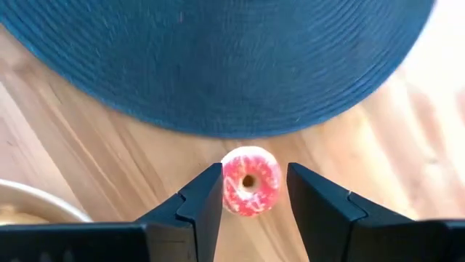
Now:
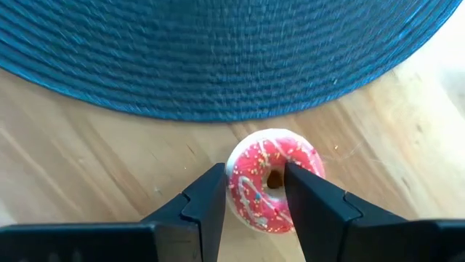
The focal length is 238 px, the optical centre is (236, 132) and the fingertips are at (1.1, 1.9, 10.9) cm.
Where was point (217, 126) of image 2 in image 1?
[213, 139]
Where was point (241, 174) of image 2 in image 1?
[226, 176]
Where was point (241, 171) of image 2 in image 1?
[227, 172]
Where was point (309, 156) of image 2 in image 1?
[272, 168]
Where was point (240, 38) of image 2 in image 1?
[237, 82]
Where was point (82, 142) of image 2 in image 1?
[121, 142]
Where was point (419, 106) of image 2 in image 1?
[355, 141]
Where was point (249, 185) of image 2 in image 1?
[230, 183]
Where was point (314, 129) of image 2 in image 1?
[280, 149]
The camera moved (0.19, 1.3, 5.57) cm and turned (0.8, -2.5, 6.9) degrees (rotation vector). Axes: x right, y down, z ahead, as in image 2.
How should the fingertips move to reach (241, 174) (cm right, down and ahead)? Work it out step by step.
In image 1: (226, 176)
Lens distortion: small
Corrected for the turn = (226, 176) rotated by (-0.8, 2.5, -6.9) degrees = (242, 180)
Shift in y = 180 − 174 = 6 px, too small to triangulate
Depth by eye ≈ 10.2 cm
Right of the camera = (x − centre x) × depth / focal length = (241 − 236) × 10.2 / 238 = 0.2 cm
Down from the camera = (y − centre y) × depth / focal length = (174 − 132) × 10.2 / 238 = 1.8 cm
Offset = (right, down, depth) − fingertips = (0.2, 1.8, 10.2) − (1.1, 1.9, 10.9) = (-0.9, -0.1, -0.7) cm
Between the fingers? yes
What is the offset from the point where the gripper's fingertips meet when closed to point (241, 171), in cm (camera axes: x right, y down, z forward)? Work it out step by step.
In image 1: (227, 172)
Lens distortion: small
Corrected for the turn = (227, 172) rotated by (-0.8, 2.5, -6.9) degrees = (242, 176)
Shift in y = 176 − 171 = 5 px, too small to triangulate
Depth by eye ≈ 10.2 cm
Right of the camera = (x − centre x) × depth / focal length = (241 − 236) × 10.2 / 238 = 0.2 cm
Down from the camera = (y − centre y) × depth / focal length = (171 − 132) × 10.2 / 238 = 1.7 cm
Offset = (right, down, depth) − fingertips = (0.2, 1.7, 10.2) − (1.1, 1.9, 10.9) = (-0.9, -0.2, -0.7) cm
Between the fingers? yes
